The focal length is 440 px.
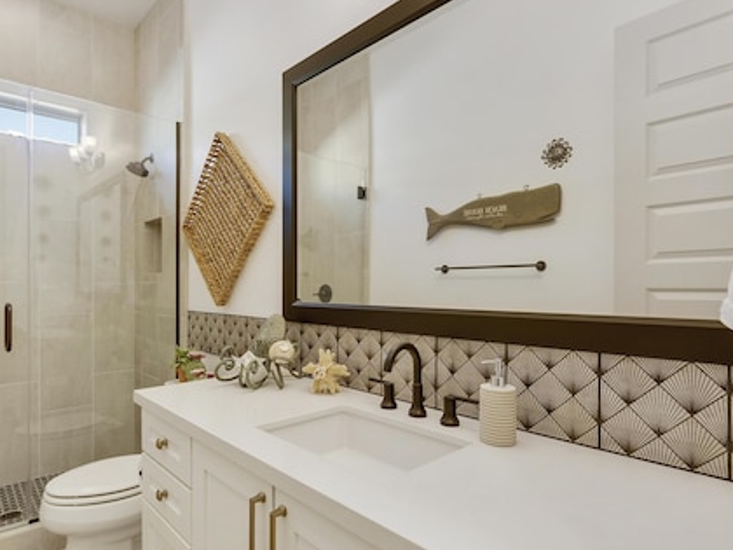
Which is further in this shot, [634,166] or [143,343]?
[143,343]

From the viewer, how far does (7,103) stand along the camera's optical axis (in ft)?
6.98

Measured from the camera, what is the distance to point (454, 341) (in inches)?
47.2

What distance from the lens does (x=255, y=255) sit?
74.4 inches

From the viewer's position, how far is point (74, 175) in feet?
7.56

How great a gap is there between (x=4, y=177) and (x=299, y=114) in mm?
1701

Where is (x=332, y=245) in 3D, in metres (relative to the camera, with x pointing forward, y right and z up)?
(1.57, -0.13, 0.10)

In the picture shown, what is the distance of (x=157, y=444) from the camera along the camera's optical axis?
1.23m

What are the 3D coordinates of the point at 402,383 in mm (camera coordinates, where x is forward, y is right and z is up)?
(1312, 96, -318)

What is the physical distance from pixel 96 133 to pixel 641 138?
2.54 metres

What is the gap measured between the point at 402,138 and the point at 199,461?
3.48 ft

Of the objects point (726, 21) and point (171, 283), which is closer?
point (726, 21)

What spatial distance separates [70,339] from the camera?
7.60ft

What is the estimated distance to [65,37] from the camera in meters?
2.66

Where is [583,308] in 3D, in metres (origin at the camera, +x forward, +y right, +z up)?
(0.99, 0.46, -0.07)

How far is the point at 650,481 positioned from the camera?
80cm

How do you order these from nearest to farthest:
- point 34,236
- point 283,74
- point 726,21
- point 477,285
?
point 726,21
point 477,285
point 283,74
point 34,236

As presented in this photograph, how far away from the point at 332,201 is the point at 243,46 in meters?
0.99

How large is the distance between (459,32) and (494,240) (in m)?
0.57

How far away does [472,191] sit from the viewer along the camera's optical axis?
47.4 inches

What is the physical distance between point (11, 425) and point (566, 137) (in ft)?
9.20

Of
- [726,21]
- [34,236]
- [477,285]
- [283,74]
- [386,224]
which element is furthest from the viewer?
[34,236]

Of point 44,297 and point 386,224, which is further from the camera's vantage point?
point 44,297
